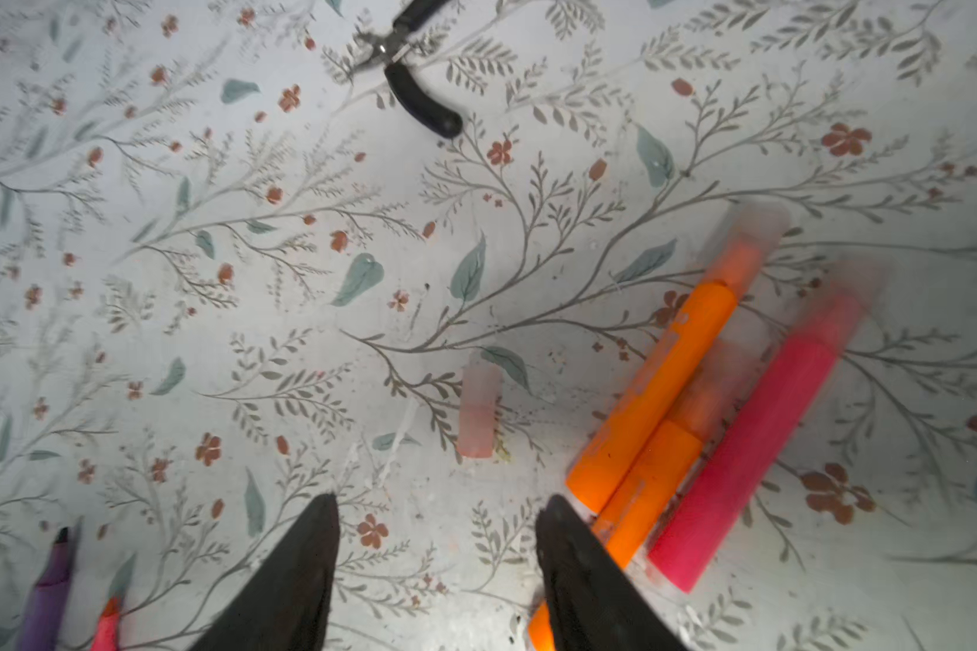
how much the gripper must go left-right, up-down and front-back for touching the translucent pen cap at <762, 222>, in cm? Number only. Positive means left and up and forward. [-12.5, 4.3, 8.2]
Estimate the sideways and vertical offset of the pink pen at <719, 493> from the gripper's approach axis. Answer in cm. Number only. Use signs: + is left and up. [-9.9, -3.3]
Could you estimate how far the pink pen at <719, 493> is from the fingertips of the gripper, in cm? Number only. 10.9
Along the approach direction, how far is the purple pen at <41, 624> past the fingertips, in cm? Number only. 5.7
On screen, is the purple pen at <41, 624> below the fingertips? yes
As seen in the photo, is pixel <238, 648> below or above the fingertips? below
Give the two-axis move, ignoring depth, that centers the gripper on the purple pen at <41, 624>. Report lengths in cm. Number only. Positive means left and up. [21.8, -16.3]
